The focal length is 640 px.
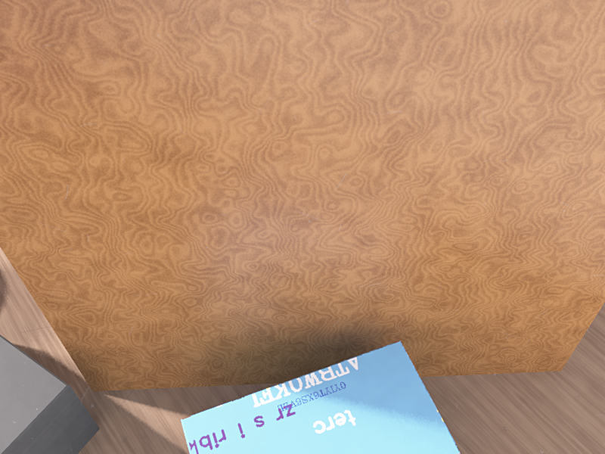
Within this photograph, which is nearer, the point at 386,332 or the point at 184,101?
the point at 184,101

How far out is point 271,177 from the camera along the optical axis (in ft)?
0.860

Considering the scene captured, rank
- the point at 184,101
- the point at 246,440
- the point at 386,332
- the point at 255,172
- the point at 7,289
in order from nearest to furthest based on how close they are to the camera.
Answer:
the point at 184,101 < the point at 255,172 < the point at 246,440 < the point at 386,332 < the point at 7,289

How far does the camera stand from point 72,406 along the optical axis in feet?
1.167

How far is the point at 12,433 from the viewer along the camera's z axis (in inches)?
12.91

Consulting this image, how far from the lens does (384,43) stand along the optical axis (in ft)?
0.702

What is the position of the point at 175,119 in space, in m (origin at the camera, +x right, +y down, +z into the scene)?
(-0.047, -0.040, 0.236)

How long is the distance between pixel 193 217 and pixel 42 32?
10.1 cm

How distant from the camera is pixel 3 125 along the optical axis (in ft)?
0.773

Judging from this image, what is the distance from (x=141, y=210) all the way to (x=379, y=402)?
0.152 m

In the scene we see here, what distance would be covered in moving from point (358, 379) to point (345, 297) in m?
0.043

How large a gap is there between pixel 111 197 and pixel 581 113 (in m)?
0.191

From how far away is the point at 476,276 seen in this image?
323 mm

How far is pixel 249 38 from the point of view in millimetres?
211

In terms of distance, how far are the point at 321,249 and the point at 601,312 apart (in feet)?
0.801

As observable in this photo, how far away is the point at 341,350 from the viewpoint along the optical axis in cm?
37.9

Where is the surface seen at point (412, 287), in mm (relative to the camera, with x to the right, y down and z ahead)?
(57, 32, 329)

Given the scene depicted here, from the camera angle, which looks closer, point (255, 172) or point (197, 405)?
point (255, 172)

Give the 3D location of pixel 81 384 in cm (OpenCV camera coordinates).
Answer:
(-14.3, 10.2, 41.2)

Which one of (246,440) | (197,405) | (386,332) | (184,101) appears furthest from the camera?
(197,405)

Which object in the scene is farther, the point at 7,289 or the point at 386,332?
the point at 7,289

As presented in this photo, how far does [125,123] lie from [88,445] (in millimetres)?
236

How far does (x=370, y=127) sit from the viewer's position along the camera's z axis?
243 millimetres
